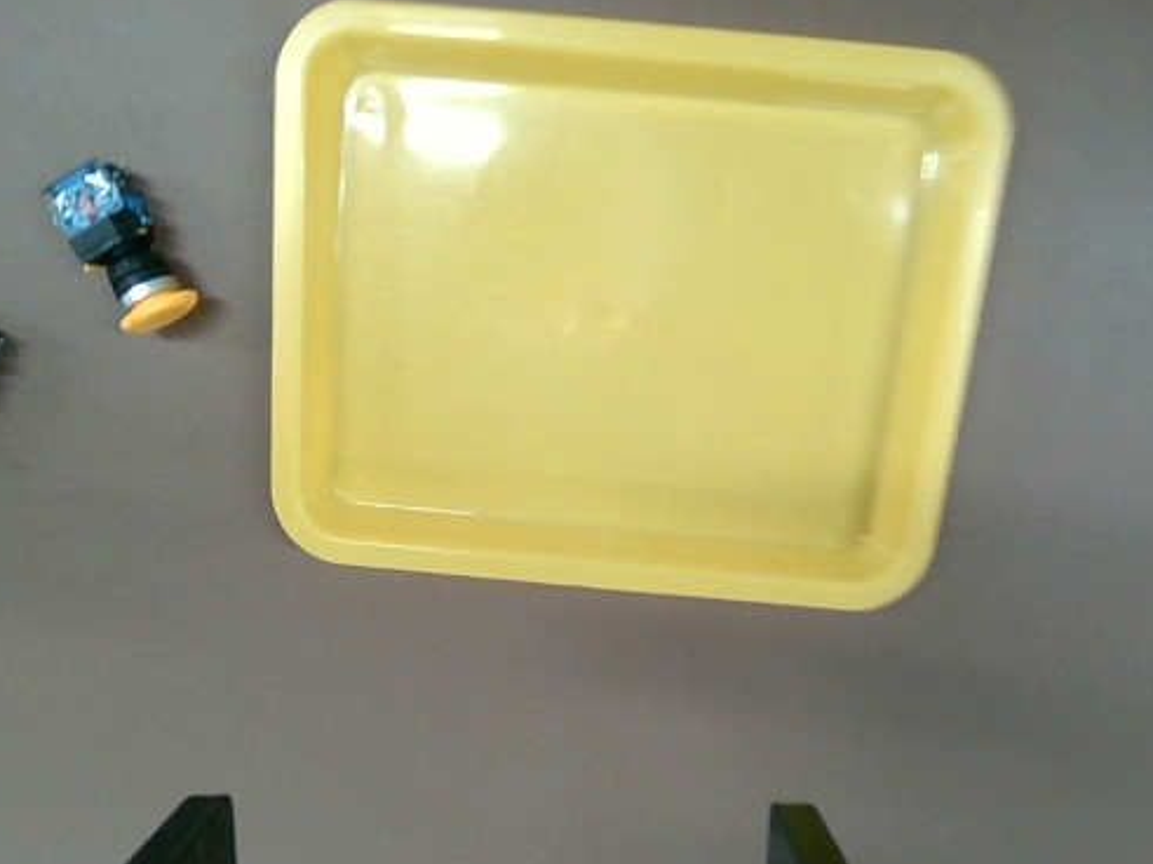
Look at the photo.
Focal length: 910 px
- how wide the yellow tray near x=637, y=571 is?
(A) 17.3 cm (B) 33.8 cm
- (B) 33.8 cm
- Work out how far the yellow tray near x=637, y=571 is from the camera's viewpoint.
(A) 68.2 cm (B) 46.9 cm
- (B) 46.9 cm
